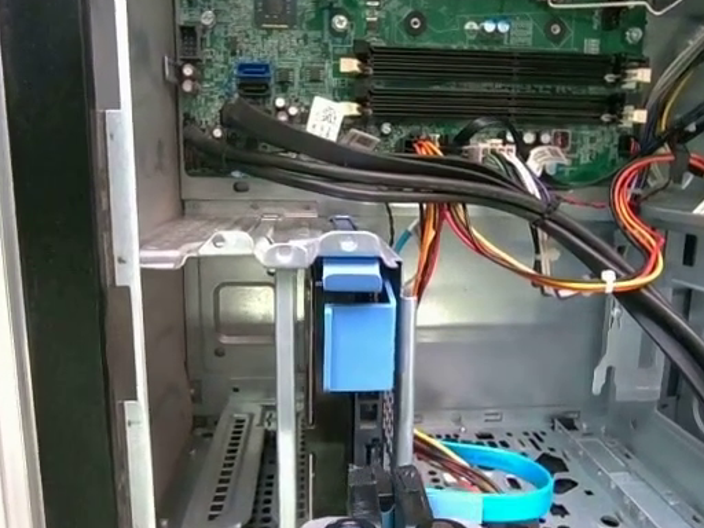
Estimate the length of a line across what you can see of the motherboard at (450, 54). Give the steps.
Real span ≈ 24.1 cm
Endpoints: (179, 54), (641, 54)
Span in the image = 641 - 179 = 462 px
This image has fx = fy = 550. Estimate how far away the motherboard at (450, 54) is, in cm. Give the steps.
Distance from the camera = focal length × real span / span in the image = 550 × 24.1 / 462 = 28.7 cm
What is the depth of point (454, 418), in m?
0.335
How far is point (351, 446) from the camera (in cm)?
17.1
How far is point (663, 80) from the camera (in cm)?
29.0
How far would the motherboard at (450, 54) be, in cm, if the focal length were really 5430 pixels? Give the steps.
Distance from the camera = focal length × real span / span in the image = 5430 × 24.1 / 462 = 283.3 cm
